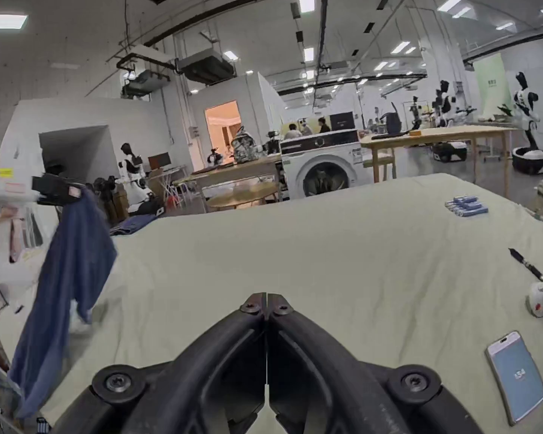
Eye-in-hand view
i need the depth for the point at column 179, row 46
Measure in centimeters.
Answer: Its depth is about 482.0 centimeters.
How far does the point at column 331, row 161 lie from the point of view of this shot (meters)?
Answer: I'd say 1.476 meters.
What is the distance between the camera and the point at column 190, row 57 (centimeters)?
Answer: That's 419.9 centimeters.
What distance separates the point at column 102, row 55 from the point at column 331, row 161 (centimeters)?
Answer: Roughly 780.6 centimeters in a straight line.
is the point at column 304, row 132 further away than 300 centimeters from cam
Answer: yes
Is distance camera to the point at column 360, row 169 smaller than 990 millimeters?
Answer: no
